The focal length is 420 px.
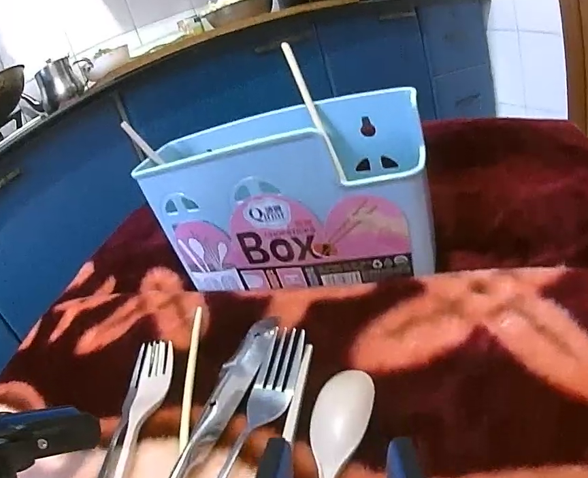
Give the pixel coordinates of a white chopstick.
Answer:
(292, 437)

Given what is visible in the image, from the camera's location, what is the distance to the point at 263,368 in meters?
0.219

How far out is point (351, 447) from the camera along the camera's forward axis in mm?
158

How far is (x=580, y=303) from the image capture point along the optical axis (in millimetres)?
187

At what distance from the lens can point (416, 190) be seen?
0.762 feet

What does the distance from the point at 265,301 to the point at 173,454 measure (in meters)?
0.121

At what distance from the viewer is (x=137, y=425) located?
214 millimetres

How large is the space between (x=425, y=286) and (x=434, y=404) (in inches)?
3.38

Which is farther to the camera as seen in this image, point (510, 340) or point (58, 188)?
point (58, 188)

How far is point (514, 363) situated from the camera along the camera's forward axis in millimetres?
174

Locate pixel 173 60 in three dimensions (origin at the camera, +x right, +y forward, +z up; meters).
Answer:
(-0.229, 0.725, 0.350)

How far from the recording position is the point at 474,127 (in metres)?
0.461

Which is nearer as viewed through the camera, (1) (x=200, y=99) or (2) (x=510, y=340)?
(2) (x=510, y=340)

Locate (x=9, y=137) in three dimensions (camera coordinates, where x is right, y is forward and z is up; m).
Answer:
(-0.499, 0.602, 0.212)

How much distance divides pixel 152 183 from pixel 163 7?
115.2cm

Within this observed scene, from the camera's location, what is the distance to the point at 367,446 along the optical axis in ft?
0.530

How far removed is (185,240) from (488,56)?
4.734 feet

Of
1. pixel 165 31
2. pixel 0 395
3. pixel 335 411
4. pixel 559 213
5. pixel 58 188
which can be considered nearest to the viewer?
pixel 335 411
